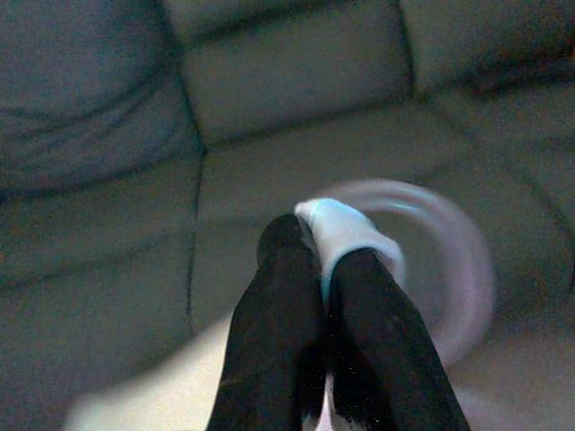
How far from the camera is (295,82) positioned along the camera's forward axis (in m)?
0.82

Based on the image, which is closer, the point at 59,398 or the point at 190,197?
the point at 59,398

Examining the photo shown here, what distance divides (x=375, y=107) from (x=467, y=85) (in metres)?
0.21

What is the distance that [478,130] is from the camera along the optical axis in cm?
68.0

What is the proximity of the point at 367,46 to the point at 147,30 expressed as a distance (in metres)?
0.50

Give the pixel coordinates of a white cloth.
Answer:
(349, 231)

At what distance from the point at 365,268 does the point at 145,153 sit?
855 mm

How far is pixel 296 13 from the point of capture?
827mm

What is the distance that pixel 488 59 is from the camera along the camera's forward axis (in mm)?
822

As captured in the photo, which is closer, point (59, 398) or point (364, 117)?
point (59, 398)

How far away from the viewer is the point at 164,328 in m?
0.49

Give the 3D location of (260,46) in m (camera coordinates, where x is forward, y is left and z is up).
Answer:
(0.819, 0.064, 0.386)

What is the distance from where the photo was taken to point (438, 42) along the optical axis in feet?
2.68

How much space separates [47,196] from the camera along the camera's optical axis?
2.703 ft

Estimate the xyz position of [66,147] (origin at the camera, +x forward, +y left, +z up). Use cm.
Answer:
(80.5, 49.9, 15.3)

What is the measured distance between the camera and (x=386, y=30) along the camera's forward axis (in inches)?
32.46

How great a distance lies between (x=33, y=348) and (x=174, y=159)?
1.565ft
